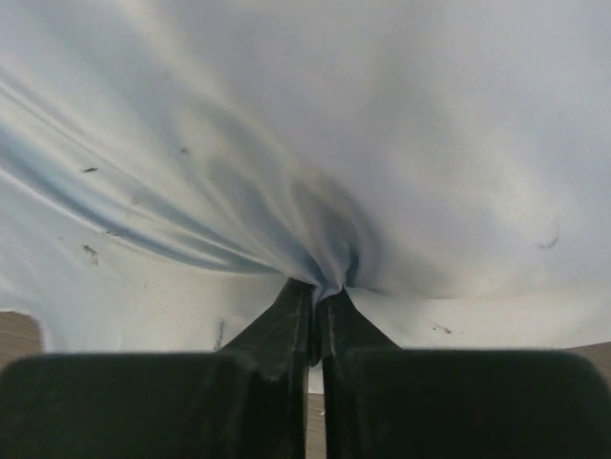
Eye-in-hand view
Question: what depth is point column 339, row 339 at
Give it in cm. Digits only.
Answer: 8.5

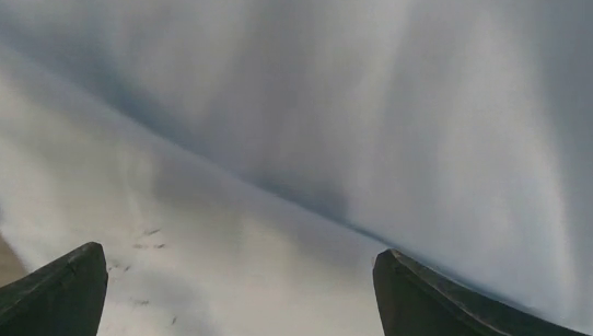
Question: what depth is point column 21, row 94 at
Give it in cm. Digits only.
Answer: 14.9

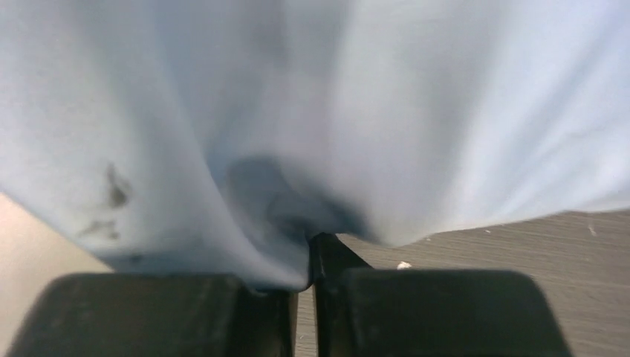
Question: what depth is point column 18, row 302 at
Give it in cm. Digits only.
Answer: 23.9

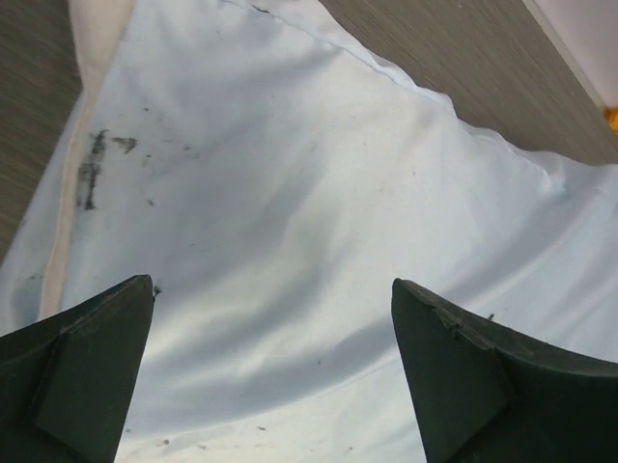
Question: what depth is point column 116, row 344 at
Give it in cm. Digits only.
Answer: 11.1

